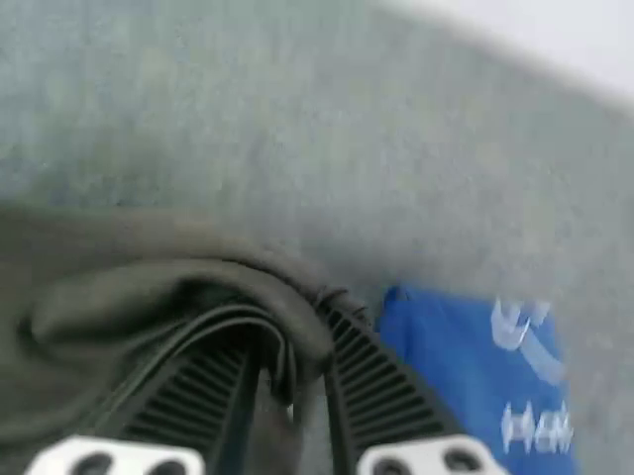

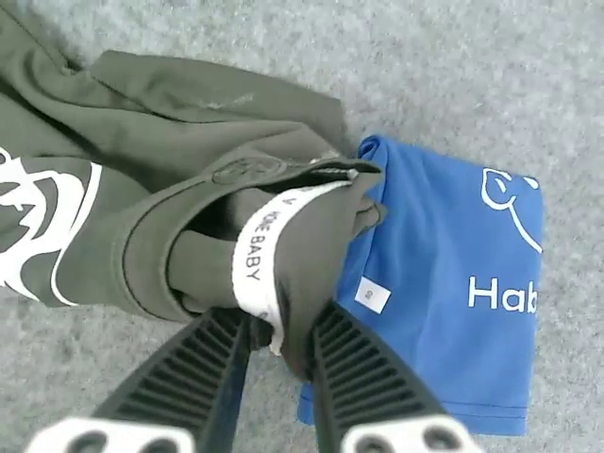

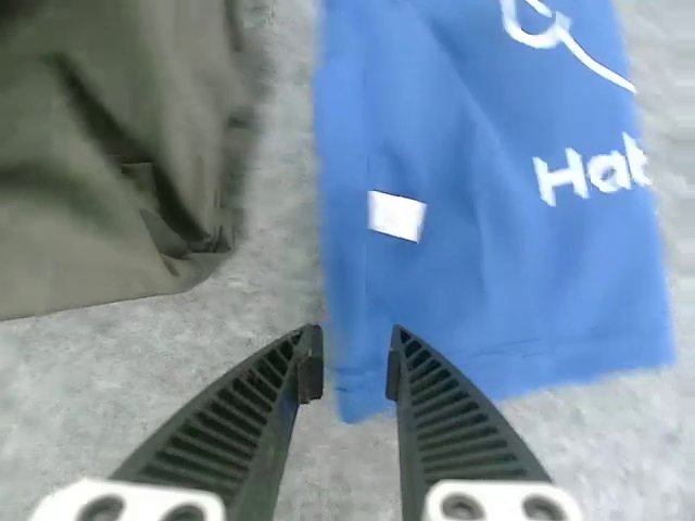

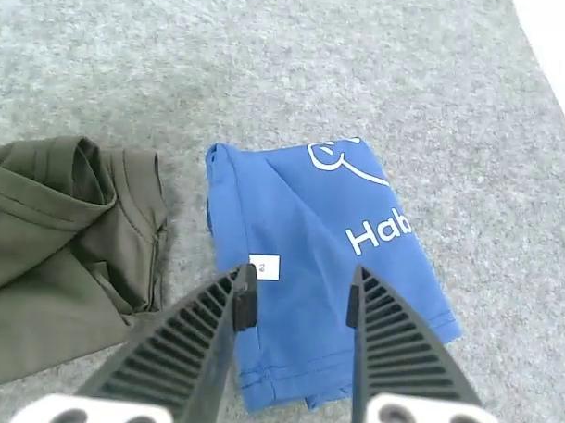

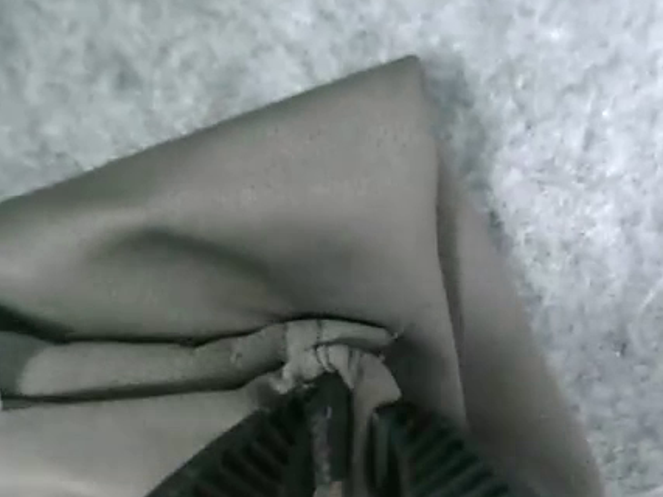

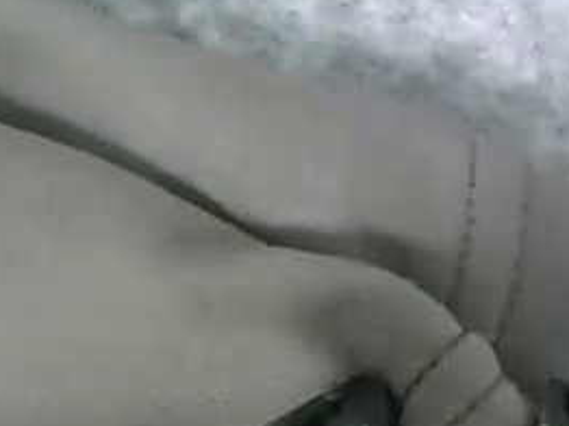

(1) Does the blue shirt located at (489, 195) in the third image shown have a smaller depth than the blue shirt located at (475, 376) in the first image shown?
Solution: yes
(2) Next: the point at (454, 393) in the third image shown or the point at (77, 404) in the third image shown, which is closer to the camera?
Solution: point at (454, 393) in the third image shown
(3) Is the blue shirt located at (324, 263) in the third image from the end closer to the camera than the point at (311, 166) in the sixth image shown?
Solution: no
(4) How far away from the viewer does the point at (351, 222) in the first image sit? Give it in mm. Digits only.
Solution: 344
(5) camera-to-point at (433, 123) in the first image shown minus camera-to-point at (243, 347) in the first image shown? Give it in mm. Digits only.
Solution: 287
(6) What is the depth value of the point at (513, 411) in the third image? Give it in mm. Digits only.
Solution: 219
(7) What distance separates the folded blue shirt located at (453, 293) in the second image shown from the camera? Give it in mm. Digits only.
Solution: 249
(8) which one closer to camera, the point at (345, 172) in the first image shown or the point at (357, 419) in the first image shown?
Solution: point at (357, 419) in the first image shown
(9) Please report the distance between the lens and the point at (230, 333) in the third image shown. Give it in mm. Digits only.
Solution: 197
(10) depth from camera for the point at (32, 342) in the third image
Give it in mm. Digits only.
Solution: 183
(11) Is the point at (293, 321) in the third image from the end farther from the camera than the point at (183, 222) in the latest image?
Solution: yes
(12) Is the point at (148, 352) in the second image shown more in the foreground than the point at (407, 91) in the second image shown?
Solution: yes
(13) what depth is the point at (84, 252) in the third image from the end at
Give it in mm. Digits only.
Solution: 241
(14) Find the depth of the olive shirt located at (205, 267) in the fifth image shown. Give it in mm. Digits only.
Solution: 126
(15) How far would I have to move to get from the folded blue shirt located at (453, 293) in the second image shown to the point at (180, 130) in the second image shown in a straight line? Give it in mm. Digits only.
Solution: 175
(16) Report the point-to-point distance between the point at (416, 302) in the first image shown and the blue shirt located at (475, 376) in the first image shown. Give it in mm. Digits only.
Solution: 59
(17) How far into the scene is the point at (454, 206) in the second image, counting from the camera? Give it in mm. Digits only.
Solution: 251
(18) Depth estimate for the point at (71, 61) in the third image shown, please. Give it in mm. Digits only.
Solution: 171
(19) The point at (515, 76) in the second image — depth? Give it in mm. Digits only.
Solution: 291
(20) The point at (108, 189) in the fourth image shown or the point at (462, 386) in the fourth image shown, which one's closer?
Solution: point at (462, 386) in the fourth image shown
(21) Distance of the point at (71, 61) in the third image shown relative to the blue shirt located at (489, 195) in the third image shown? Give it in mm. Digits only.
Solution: 154
